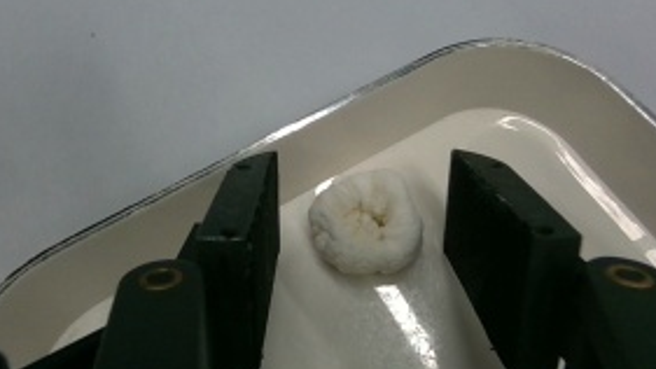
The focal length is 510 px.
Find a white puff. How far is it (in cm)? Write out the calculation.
Position in the image: (365, 223)
Endpoints: (314, 235), (417, 214)
Apparent span = sqrt((417 - 314)**2 + (235 - 214)**2) = 105 px
Actual span ~ 2.2 cm
Distance = focal length * actual span / apparent span = 510 * 2.2 / 105 = 10.7 cm
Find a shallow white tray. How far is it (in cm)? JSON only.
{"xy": [381, 367], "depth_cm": 10.2}
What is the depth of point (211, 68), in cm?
14.3
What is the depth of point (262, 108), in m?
0.14
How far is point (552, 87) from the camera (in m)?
0.12
